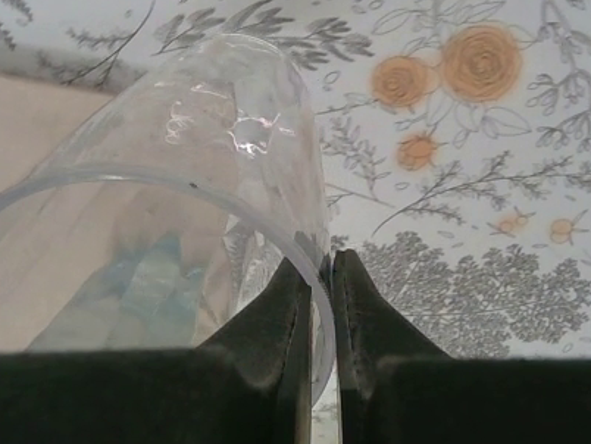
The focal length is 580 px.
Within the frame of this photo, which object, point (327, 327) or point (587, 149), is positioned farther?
point (587, 149)

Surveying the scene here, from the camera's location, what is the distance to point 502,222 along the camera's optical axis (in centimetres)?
31.5

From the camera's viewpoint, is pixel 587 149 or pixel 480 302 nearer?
pixel 587 149

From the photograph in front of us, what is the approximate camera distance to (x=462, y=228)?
1.049 feet

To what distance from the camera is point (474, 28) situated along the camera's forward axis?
0.888ft

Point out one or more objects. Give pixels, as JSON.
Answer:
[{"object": "clear glass", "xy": [191, 165]}]

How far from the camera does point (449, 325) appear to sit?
1.149 feet

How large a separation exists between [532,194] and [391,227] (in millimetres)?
79

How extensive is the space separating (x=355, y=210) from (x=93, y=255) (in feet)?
0.59

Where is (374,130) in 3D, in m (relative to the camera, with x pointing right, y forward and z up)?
(0.042, 0.301, 0.049)

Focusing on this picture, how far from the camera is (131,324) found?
166 mm

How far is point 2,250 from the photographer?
140 mm

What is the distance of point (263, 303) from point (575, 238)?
26.5 centimetres

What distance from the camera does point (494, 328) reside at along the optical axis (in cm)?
34.7

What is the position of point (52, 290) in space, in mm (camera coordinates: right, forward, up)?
(-64, 157, -18)

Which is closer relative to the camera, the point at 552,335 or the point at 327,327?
the point at 327,327

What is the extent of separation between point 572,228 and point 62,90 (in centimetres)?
28.7

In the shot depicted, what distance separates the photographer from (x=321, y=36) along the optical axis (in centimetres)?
28.3
